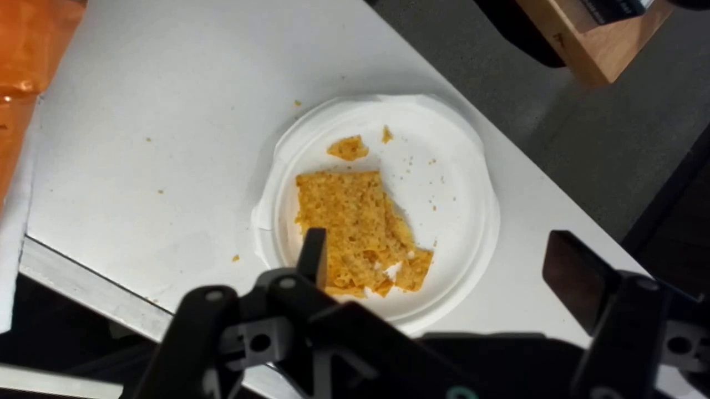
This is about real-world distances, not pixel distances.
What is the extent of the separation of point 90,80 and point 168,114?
1.49 inches

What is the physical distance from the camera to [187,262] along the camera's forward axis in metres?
0.226

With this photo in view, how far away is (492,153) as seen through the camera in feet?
0.866

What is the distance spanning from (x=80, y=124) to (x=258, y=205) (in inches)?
3.73

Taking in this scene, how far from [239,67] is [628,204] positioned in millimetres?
1488

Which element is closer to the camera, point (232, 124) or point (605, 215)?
point (232, 124)

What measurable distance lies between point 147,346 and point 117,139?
0.115m

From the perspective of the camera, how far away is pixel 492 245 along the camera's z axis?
268 millimetres

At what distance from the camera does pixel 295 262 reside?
9.33 inches

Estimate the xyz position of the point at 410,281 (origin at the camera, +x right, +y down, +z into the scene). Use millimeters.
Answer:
(33, 52, 260)

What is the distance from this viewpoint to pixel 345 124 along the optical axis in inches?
9.16

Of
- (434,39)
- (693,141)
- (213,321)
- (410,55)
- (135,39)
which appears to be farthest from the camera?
(693,141)

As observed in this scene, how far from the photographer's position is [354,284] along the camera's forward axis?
0.245 metres

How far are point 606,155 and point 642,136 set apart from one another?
0.482ft

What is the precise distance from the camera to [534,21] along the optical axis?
1.115 feet

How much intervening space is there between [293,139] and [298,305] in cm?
13.7

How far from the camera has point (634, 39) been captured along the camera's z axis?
1.072ft

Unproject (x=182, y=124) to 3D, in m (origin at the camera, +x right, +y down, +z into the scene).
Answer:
(-0.092, -0.040, 0.214)

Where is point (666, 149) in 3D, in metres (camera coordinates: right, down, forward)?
(1.023, -0.168, 1.352)

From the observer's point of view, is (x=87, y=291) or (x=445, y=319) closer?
(x=87, y=291)

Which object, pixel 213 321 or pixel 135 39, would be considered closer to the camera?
pixel 213 321

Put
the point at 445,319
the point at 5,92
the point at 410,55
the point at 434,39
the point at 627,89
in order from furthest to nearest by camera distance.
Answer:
the point at 627,89 > the point at 434,39 > the point at 445,319 > the point at 410,55 > the point at 5,92

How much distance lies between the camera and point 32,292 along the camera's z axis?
209 mm
